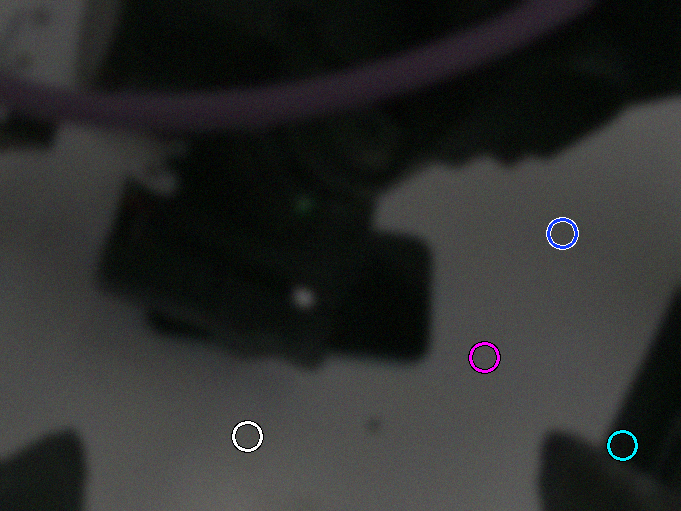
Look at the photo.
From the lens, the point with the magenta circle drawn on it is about 47.6 centimetres away.
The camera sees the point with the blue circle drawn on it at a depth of 51.7 centimetres.
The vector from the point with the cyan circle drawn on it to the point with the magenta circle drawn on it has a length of 9.0 centimetres.
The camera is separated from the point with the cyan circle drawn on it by 48.0 centimetres.
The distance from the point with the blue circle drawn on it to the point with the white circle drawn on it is 21.6 centimetres.
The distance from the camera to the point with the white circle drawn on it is 42.8 centimetres.
